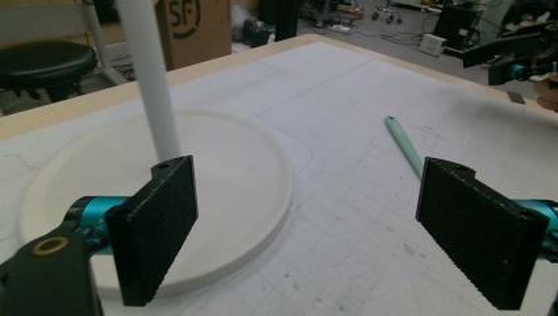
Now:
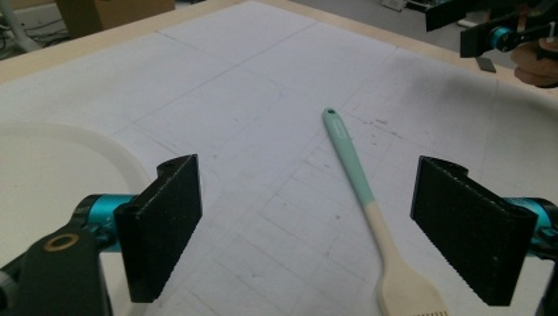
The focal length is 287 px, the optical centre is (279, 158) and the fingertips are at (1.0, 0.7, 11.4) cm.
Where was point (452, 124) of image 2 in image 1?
[484, 134]
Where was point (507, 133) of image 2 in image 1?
[530, 143]
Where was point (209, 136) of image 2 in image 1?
[308, 126]
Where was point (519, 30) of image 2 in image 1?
[532, 67]
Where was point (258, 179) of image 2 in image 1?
[345, 153]
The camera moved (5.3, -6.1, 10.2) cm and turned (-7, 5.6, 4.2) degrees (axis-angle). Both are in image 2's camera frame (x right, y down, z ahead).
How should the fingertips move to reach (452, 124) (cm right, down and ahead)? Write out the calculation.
Match in image 1: (484, 134)
Lens distortion: small
Corrected for the turn = (484, 134) rotated by (7, -5.6, -4.2) degrees = (444, 87)
Disparity in y = 87 − 124 = -37 px
Pixels from centre = 87 − 158 = -71 px
Depth = (focal length × move down − pixels from centre × move ahead) ÷ disparity = (287 × (-6.1) − (-71) × 10.2) ÷ (-37) = (-1750.7 − (-724.2)) ÷ (-37) = -1026.5 ÷ (-37) = 27.7 cm
Right of the camera = (x − centre x) × depth ÷ focal length = (452 − 279) × 27.7 ÷ 287 = 16.7 cm
Down from the camera = (y − centre y) × depth ÷ focal length = (124 − 158) × 27.7 ÷ 287 = -3.3 cm
From the fingertips = (right, down, depth) − fingertips = (16.7, -3.3, 27.7) − (1.0, 0.7, 11.4) = (15.7, -4.0, 16.3) cm
If I closed now, would that point be between the fingertips? no
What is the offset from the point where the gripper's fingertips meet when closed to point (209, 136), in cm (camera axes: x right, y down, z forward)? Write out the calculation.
Match in image 1: (308, 126)
Lens distortion: small
Corrected for the turn = (308, 126) rotated by (7, -5.6, -4.2) degrees = (276, 89)
Disparity in x = 276 − 209 = 67 px
Pixels from centre = 276 − 279 = -3 px
Depth = (focal length × move right − pixels from centre × move ahead) ÷ disparity = (287 × 5.3 − (-3) × 10.2) ÷ 67 = (1521.1 − (-30.6)) ÷ 67 = 1551.7 ÷ 67 = 23.2 cm
Right of the camera = (x − centre x) × depth ÷ focal length = (209 − 279) × 23.2 ÷ 287 = -5.7 cm
Down from the camera = (y − centre y) × depth ÷ focal length = (136 − 158) × 23.2 ÷ 287 = -1.8 cm
From the fingertips = (right, down, depth) − fingertips = (-5.7, -1.8, 23.2) − (1.0, 0.7, 11.4) = (-6.7, -2.5, 11.8) cm
If I closed now, would that point be between the fingertips? no
